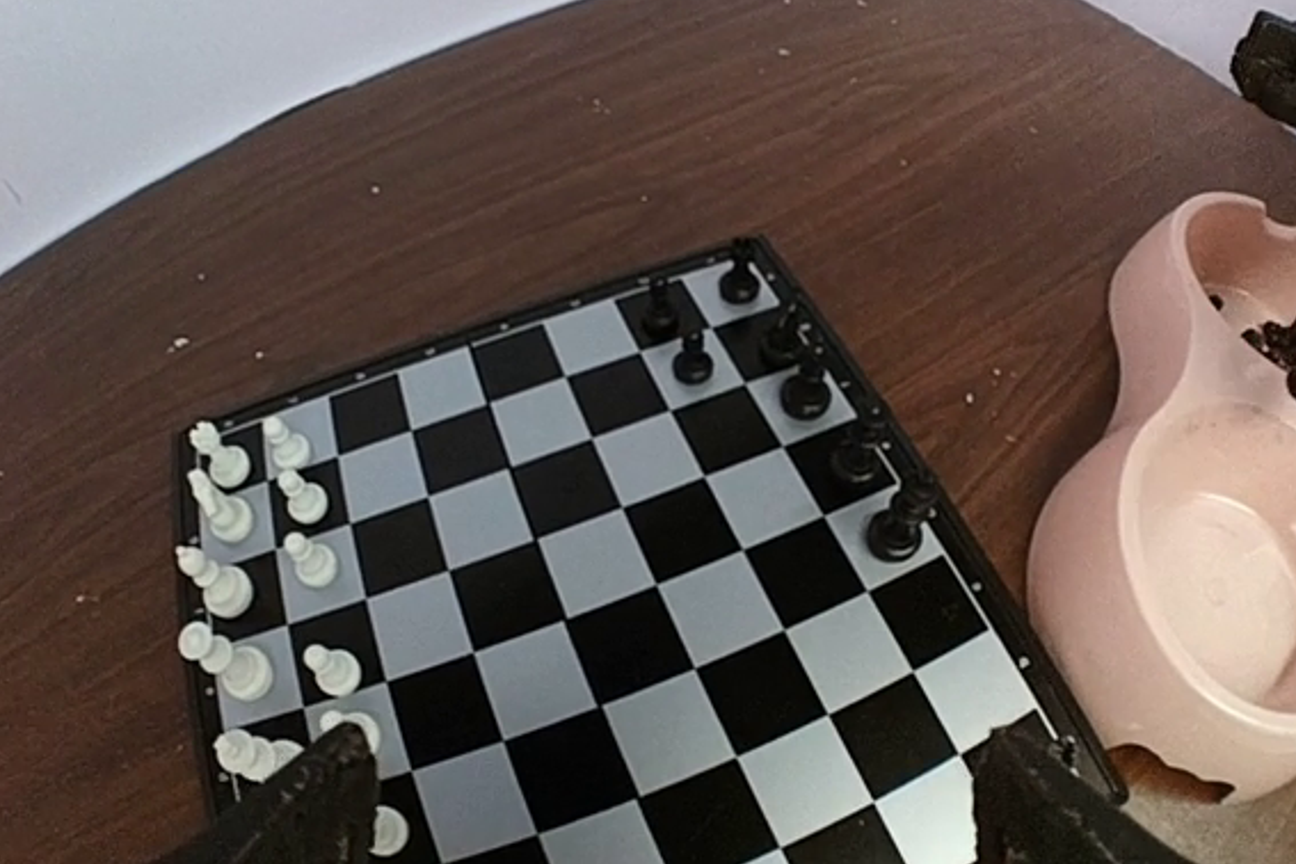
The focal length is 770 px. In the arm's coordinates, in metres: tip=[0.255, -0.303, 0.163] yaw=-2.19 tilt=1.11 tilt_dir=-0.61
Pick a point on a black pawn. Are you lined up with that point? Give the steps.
Black pawn: pixel (691, 366)
Spot straight below the gripper: (681, 851)
Offset right in the image ≈ 0.003 m
Offset up in the image ≈ 0.174 m
Image right, in the arm's axes = (cos(yaw), sin(yaw)) = (cos(-2.19), sin(-2.19)) = (-0.580, -0.814)
Image up, in the arm's axes = (-sin(yaw), cos(yaw)) = (0.814, -0.580)
Move = offset right × image right + offset up × image up = 0.003 × (-0.580, -0.814) + 0.174 × (0.814, -0.580) = (0.140, -0.103) m
Goal = tip + move = (0.255, -0.303) + (0.140, -0.103) = (0.395, -0.406) m
Length of the move = √(0.140² + (-0.103)²) = 0.174 m
Lined up (within 0.02 m)? 0.174 ≥ 0.02, so no
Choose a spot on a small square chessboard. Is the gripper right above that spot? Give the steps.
Small square chessboard: pixel (652, 682)
Spot straight below the gripper: (681, 851)
Offset right in the image ≈ -0.009 m
Offset up in the image ≈ 0.055 m
Image right, in the arm's axes = (cos(yaw), sin(yaw)) = (cos(-2.19), sin(-2.19)) = (-0.580, -0.814)
Image up, in the arm's axes = (-sin(yaw), cos(yaw)) = (0.814, -0.580)
Move = offset right × image right + offset up × image up = -0.009 × (-0.580, -0.814) + 0.055 × (0.814, -0.580) = (0.050, -0.025) m
Goal = tip + move = (0.255, -0.303) + (0.050, -0.025) = (0.305, -0.328) m
Length of the move = √(0.050² + (-0.025)²) = 0.056 m
Lined up (within 0.02 m)? 0.056 ≥ 0.02, so no
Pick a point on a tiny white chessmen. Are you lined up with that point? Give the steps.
Tiny white chessmen: pixel (229, 465)
Spot straight below the gripper: (681, 851)
Offset right in the image ≈ -0.178 m
Offset up in the image ≈ 0.125 m
Image right, in the arm's axes = (cos(yaw), sin(yaw)) = (cos(-2.19), sin(-2.19)) = (-0.580, -0.814)
Image up, in the arm's axes = (-sin(yaw), cos(yaw)) = (0.814, -0.580)
Move = offset right × image right + offset up × image up = -0.178 × (-0.580, -0.814) + 0.125 × (0.814, -0.580) = (0.205, 0.072) m
Goal = tip + move = (0.255, -0.303) + (0.205, 0.072) = (0.460, -0.231) m
Length of the move = √(0.205² + 0.072²) = 0.217 m
Lined up (within 0.02 m)? 0.217 ≥ 0.02, so no
